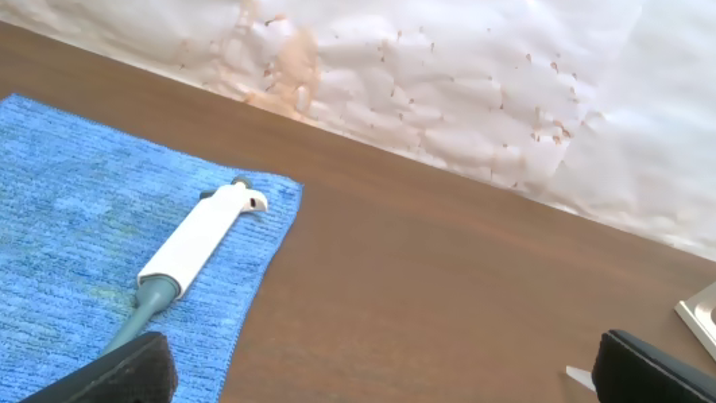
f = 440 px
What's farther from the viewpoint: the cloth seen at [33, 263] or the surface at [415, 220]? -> The more distant is the surface at [415, 220].
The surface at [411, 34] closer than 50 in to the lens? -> Yes
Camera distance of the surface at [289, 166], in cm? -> Around 50.1 cm.
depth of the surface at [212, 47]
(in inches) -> Approximately 22.7 in.
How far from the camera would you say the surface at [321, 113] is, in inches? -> Somewhere near 24.0 in.
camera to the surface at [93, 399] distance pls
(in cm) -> Its depth is about 7.7 cm.
